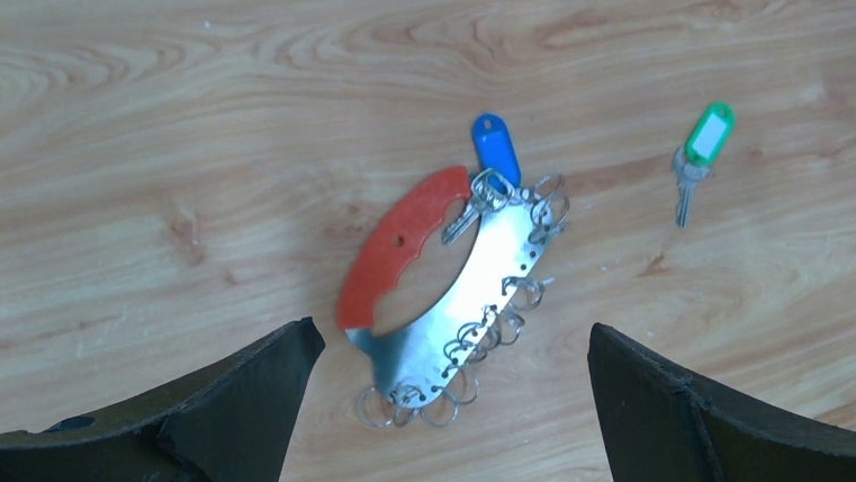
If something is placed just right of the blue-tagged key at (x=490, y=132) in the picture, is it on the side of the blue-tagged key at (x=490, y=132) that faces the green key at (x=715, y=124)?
yes
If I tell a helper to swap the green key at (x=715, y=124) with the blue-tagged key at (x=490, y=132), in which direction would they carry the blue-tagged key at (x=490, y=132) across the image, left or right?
right
